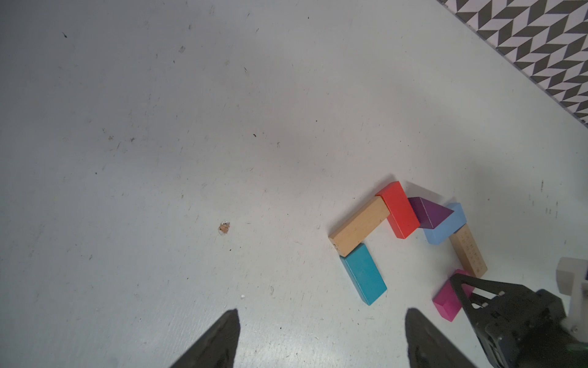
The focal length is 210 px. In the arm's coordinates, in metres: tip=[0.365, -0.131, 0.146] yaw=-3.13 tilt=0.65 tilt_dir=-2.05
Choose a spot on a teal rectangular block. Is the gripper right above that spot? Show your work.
Teal rectangular block: at (364, 274)
Spot straight below the gripper: (265, 255)
Gap right in the picture ~ 0.108 m
Gap up in the picture ~ -0.024 m
Picture right, in the arm's axes = (cos(yaw), sin(yaw)) = (cos(-3.13), sin(-3.13)) = (-1.000, -0.012)
Picture up, in the arm's axes = (-sin(yaw), cos(yaw)) = (0.012, -1.000)
Move = gap right * picture right + gap up * picture up = 0.108 * (-1.000, -0.012) + (-0.024) * (0.012, -1.000) = (-0.108, 0.023) m
New position = tip + move = (0.365, -0.131) + (-0.108, 0.023) = (0.257, -0.108) m
Length of the move = sqrt((-0.108)**2 + 0.023**2) = 0.110 m
Lined up (within 0.02 m)? 0.110 >= 0.02, so no
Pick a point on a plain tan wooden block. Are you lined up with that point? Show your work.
Plain tan wooden block: at (359, 226)
Spot straight below the gripper: (265, 255)
Gap right in the picture ~ 0.101 m
Gap up in the picture ~ 0.027 m
Picture right, in the arm's axes = (cos(yaw), sin(yaw)) = (cos(-3.13), sin(-3.13)) = (-1.000, -0.012)
Picture up, in the arm's axes = (-sin(yaw), cos(yaw)) = (0.012, -1.000)
Move = gap right * picture right + gap up * picture up = 0.101 * (-1.000, -0.012) + 0.027 * (0.012, -1.000) = (-0.101, -0.028) m
New position = tip + move = (0.365, -0.131) + (-0.101, -0.028) = (0.264, -0.159) m
Length of the move = sqrt((-0.101)**2 + (-0.028)**2) = 0.105 m
Lined up (within 0.02 m)? 0.105 >= 0.02, so no
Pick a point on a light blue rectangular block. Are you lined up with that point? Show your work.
Light blue rectangular block: at (445, 224)
Spot straight below the gripper: (265, 255)
Gap right in the picture ~ 0.230 m
Gap up in the picture ~ 0.026 m
Picture right, in the arm's axes = (cos(yaw), sin(yaw)) = (cos(-3.13), sin(-3.13)) = (-1.000, -0.012)
Picture up, in the arm's axes = (-sin(yaw), cos(yaw)) = (0.012, -1.000)
Move = gap right * picture right + gap up * picture up = 0.230 * (-1.000, -0.012) + 0.026 * (0.012, -1.000) = (-0.230, -0.029) m
New position = tip + move = (0.365, -0.131) + (-0.230, -0.029) = (0.135, -0.160) m
Length of the move = sqrt((-0.230)**2 + (-0.029)**2) = 0.232 m
Lined up (within 0.02 m)? 0.232 >= 0.02, so no
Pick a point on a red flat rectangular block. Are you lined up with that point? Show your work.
Red flat rectangular block: at (400, 210)
Spot straight below the gripper: (265, 255)
Gap right in the picture ~ 0.158 m
Gap up in the picture ~ 0.043 m
Picture right, in the arm's axes = (cos(yaw), sin(yaw)) = (cos(-3.13), sin(-3.13)) = (-1.000, -0.012)
Picture up, in the arm's axes = (-sin(yaw), cos(yaw)) = (0.012, -1.000)
Move = gap right * picture right + gap up * picture up = 0.158 * (-1.000, -0.012) + 0.043 * (0.012, -1.000) = (-0.157, -0.045) m
New position = tip + move = (0.365, -0.131) + (-0.157, -0.045) = (0.208, -0.176) m
Length of the move = sqrt((-0.157)**2 + (-0.045)**2) = 0.163 m
Lined up (within 0.02 m)? 0.163 >= 0.02, so no
